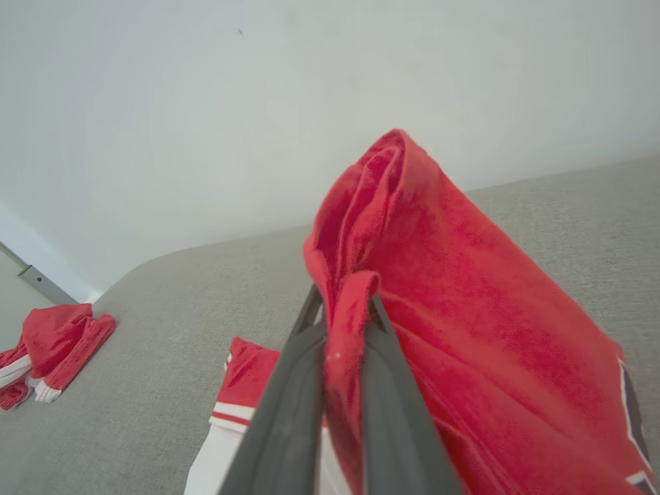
direct distance the surface at (208, 97)–the surface at (93, 470) (inches) = 21.0
distance from camera to the surface at (31, 463) (inches) = 13.4
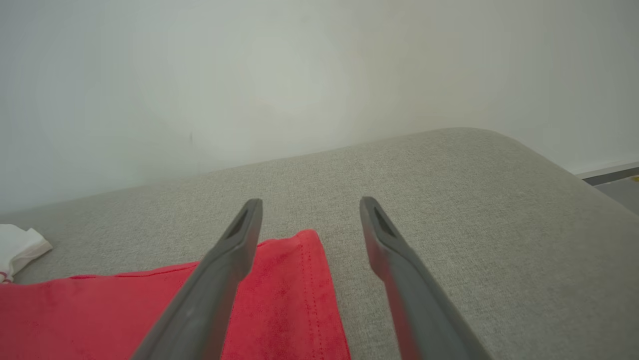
direct distance the surface at (152, 162)–the surface at (570, 150) (inches) = 35.8
distance from camera to the surface at (195, 158) (inches) = 18.3
